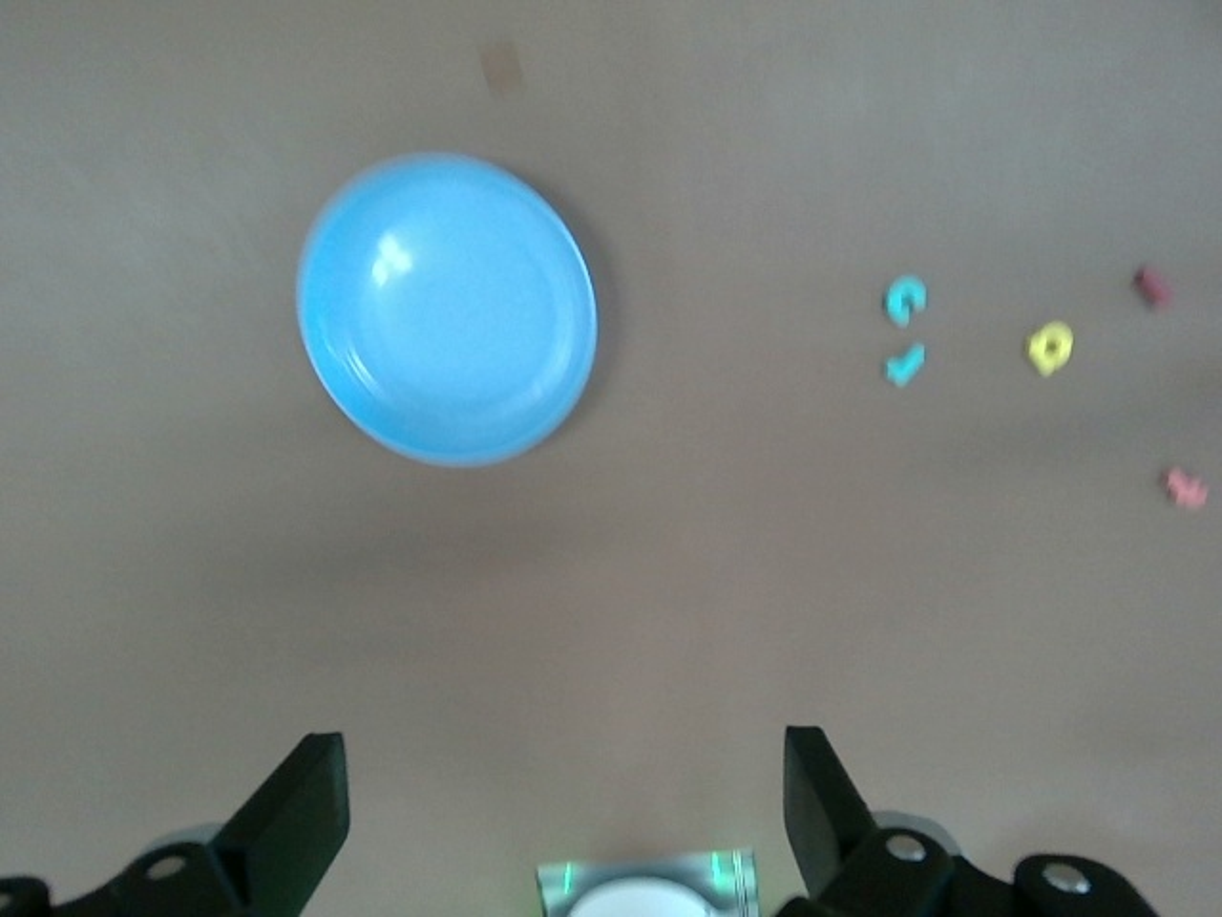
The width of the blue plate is 19.8 centimetres.
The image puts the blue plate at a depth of 50.7 centimetres.
